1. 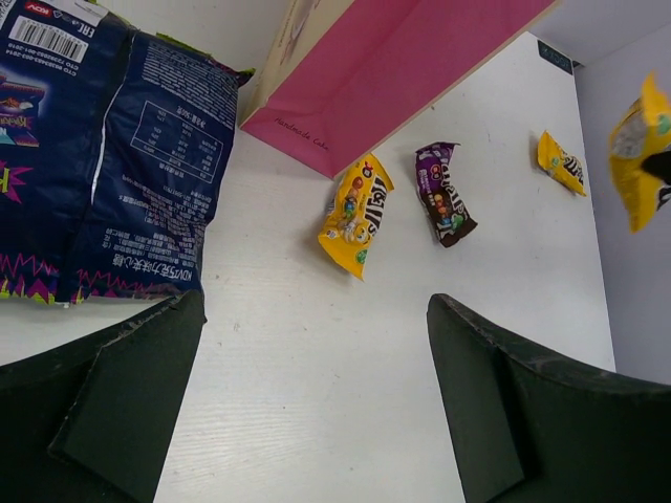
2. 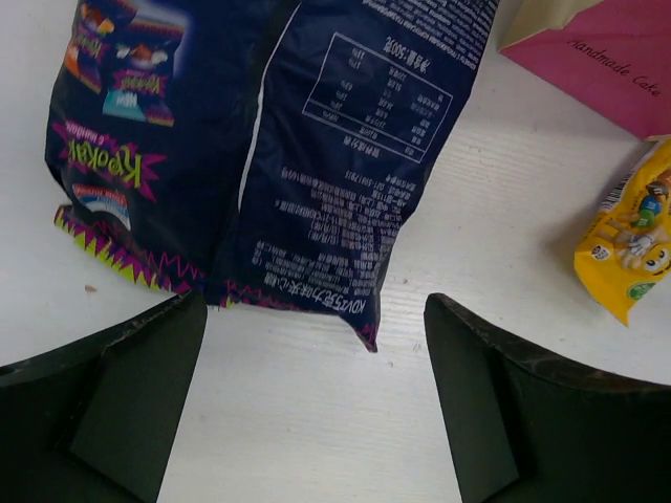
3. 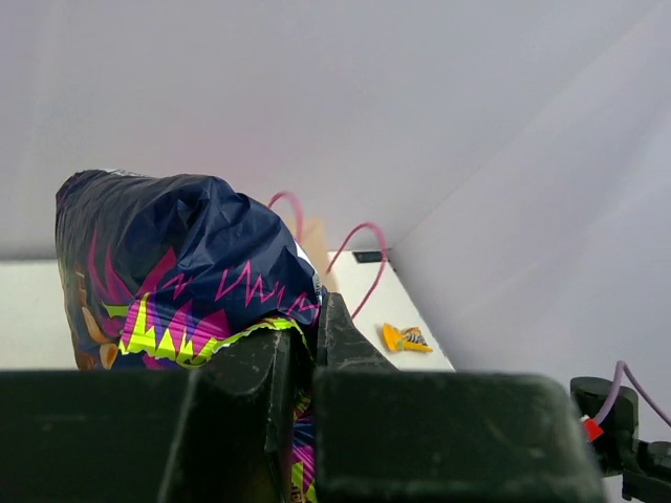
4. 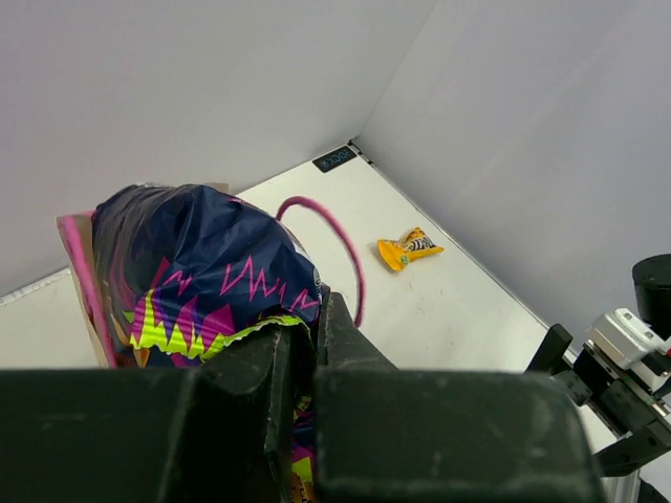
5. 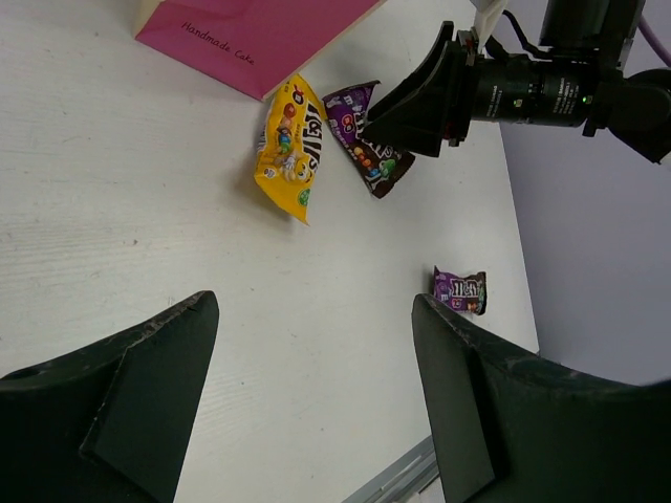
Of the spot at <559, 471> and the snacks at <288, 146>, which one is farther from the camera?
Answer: The snacks at <288, 146>.
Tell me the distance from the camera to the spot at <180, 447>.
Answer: 4.6 inches.
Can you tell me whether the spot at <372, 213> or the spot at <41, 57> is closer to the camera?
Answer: The spot at <41, 57>.
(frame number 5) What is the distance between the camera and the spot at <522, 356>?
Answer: 3.4 inches.
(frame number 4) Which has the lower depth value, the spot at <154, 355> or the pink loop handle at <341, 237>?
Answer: The spot at <154, 355>.
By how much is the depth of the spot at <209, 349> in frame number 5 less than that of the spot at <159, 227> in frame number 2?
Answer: 1.6 inches.
